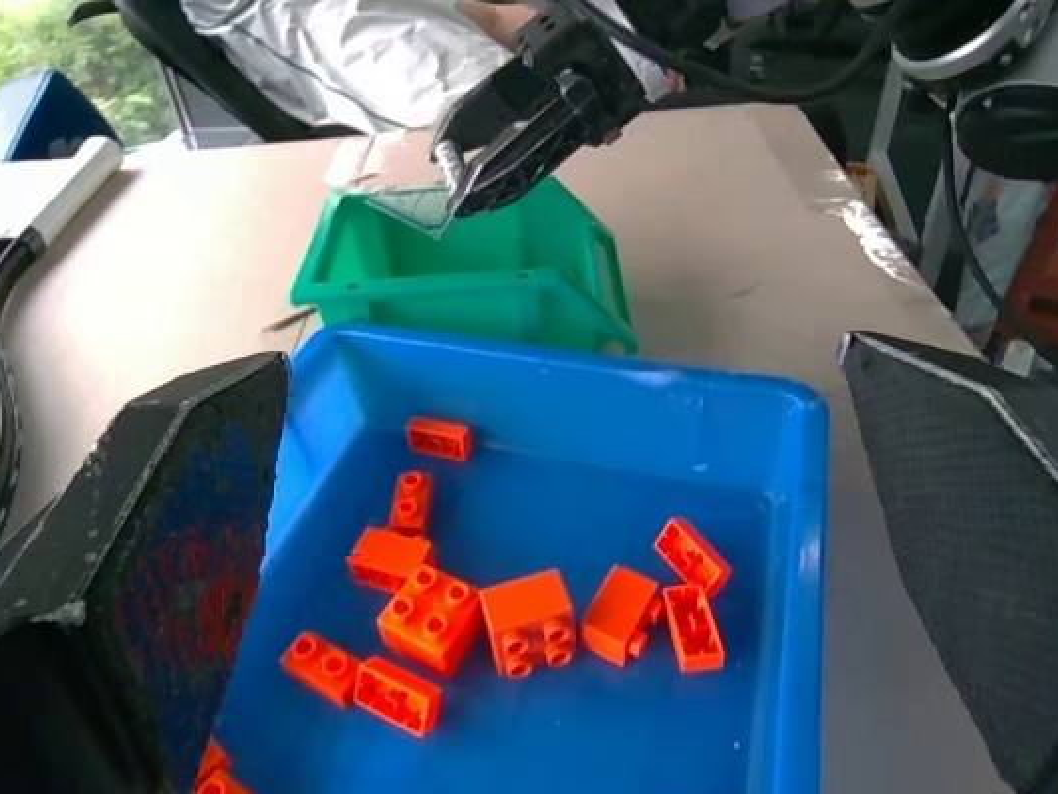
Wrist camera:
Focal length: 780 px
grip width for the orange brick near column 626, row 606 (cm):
2.1
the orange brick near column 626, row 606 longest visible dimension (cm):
3.1
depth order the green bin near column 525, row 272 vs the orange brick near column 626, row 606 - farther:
green bin
